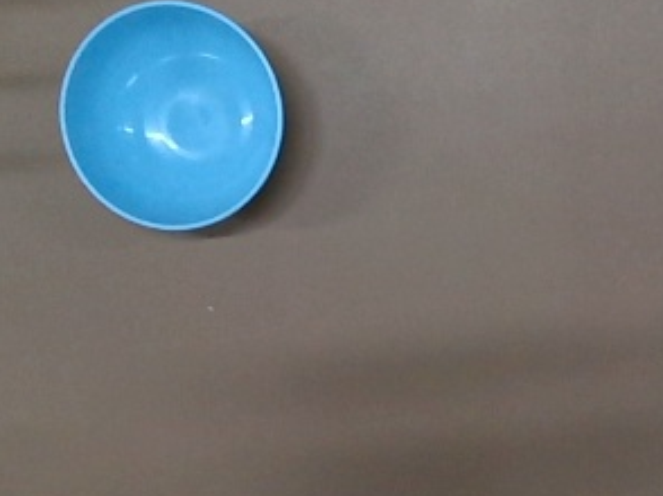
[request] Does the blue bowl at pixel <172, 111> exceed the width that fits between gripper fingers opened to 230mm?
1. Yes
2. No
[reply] 2
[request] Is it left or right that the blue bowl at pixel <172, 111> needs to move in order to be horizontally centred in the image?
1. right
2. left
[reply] 1
